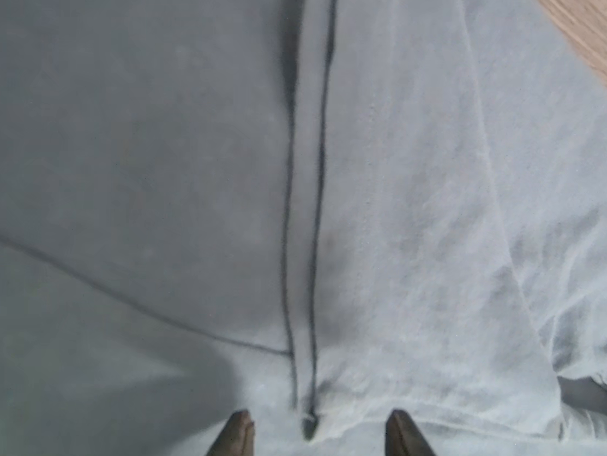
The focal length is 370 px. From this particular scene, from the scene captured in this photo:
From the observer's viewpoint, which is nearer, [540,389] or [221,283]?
[221,283]

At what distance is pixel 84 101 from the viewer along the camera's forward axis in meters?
0.083

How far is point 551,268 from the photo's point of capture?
0.158m

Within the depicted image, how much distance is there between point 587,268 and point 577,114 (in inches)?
2.67

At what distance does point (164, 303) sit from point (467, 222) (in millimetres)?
99

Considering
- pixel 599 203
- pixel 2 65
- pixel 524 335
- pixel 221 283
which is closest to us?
pixel 2 65

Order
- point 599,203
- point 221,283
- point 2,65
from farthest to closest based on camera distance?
point 599,203, point 221,283, point 2,65

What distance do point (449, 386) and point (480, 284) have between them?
1.49 inches

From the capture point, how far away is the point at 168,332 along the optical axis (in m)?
0.096

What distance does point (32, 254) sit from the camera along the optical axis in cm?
8.2

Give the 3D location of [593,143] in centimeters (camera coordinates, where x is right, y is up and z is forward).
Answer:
(13.4, 3.6, 16.5)

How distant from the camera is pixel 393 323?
0.120 meters

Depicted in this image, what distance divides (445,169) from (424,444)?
0.077m

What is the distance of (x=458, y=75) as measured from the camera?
119 millimetres

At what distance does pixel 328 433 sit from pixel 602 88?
7.31 inches

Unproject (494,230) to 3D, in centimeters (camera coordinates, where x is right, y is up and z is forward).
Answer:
(7.0, -0.1, 13.2)

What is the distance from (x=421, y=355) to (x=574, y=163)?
110 mm

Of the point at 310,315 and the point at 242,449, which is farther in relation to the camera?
the point at 310,315

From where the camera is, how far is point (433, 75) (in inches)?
4.53

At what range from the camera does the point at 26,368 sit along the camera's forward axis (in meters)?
0.084

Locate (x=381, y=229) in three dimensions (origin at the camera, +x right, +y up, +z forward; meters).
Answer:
(0.025, 0.000, 0.114)

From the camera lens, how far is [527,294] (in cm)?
15.2

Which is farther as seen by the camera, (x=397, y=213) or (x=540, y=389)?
(x=540, y=389)
